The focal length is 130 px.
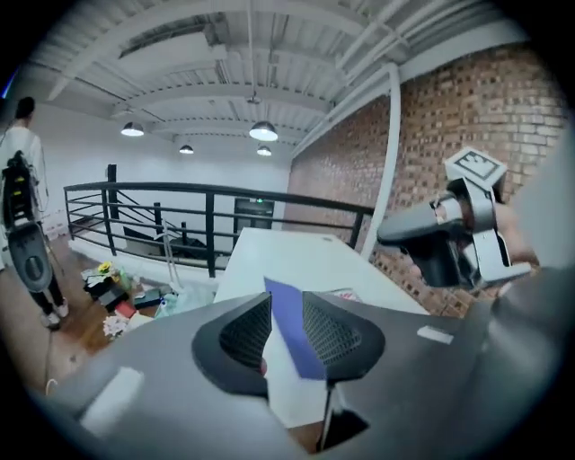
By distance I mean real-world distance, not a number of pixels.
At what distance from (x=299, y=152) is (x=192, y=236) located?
19.340 ft

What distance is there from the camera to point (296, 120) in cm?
336.7

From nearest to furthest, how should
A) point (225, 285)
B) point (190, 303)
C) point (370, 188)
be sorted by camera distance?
point (225, 285) → point (190, 303) → point (370, 188)

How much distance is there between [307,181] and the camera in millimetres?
3581

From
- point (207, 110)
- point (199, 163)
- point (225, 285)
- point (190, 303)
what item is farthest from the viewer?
point (199, 163)

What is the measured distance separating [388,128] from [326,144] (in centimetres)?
167.9

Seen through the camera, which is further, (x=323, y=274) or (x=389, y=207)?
(x=389, y=207)

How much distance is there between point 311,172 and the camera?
11.025 ft

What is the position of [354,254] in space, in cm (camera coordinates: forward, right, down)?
(63.1, 33.6, 14.1)

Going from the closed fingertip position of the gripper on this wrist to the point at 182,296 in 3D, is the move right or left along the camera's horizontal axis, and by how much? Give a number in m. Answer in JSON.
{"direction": "left", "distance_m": 0.760}

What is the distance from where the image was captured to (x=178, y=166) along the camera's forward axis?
4.75m

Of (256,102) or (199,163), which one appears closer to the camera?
(256,102)

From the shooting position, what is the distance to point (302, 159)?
170.45 inches

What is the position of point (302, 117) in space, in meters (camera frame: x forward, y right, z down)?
(3.126, 0.416, -3.005)

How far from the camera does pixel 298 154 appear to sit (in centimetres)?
485.1

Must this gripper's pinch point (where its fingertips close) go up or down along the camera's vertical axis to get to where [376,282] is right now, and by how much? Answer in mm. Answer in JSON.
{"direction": "down", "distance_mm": 152}

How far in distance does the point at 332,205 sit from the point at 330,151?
179.5 cm

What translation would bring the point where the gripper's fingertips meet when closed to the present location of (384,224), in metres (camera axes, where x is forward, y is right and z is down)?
(0.050, 0.122, -0.057)

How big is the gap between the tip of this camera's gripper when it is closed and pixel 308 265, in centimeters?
41.2

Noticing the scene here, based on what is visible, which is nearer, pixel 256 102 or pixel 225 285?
pixel 225 285

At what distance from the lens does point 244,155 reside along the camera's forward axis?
17.331ft

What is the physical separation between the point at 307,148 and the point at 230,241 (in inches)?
183.44

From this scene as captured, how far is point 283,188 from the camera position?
618.6cm

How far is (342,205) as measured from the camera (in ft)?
3.90

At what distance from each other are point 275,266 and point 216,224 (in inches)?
242.23

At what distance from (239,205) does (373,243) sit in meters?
6.20

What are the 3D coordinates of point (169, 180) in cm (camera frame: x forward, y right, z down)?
(475.9, -523.9, -207.4)
